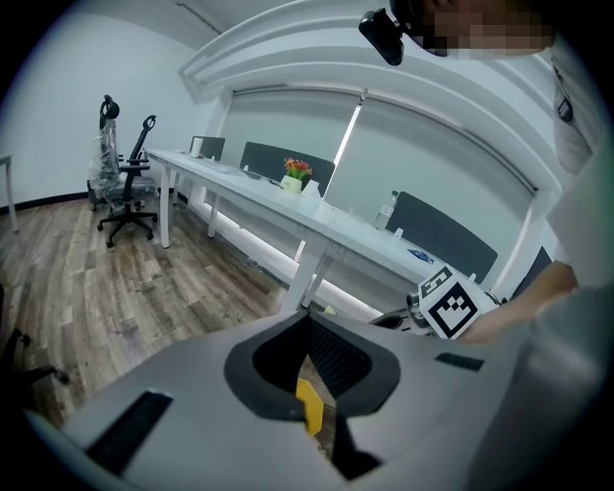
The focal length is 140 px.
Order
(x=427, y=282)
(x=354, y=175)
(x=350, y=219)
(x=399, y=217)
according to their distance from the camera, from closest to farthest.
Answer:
1. (x=427, y=282)
2. (x=350, y=219)
3. (x=399, y=217)
4. (x=354, y=175)

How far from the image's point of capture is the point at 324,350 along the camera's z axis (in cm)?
7.6

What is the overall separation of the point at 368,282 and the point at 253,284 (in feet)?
3.095

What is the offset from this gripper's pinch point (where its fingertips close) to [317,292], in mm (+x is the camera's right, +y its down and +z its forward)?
(76, 360, 1017)

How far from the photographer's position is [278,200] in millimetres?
387

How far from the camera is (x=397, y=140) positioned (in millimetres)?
852

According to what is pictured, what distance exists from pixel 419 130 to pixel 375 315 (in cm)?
152.9

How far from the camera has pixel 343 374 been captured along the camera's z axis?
5.9 centimetres

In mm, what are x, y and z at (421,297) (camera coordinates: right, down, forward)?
(158, 77, 161)

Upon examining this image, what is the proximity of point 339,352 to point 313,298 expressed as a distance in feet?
3.709

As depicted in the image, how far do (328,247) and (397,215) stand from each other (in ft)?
1.956

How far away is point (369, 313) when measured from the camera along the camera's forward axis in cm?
110.3

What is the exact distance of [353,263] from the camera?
34.9 cm

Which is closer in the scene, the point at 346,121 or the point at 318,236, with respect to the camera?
the point at 318,236

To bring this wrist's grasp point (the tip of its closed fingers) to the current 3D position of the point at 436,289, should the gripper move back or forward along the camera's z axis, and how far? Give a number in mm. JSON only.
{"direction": "forward", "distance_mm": 35}

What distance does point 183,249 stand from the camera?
1045 millimetres

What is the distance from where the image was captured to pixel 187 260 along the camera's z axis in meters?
0.972

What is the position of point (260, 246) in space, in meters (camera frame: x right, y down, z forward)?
(-0.477, 0.054, 1.458)

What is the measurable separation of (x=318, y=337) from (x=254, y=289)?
1.069 metres

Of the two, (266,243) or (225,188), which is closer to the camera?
(225,188)

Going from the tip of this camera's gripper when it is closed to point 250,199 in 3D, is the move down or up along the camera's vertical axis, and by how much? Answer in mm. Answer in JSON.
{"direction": "up", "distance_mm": 185}

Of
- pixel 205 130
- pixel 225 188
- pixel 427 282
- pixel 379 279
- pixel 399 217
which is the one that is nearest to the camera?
pixel 427 282

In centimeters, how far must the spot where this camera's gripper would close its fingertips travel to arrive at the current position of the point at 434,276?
20.2

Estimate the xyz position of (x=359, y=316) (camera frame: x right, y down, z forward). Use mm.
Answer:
(413, 592, 1027)

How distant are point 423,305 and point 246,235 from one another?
1.640 m

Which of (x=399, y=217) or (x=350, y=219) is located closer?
(x=350, y=219)

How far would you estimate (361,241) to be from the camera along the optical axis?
0.315 m
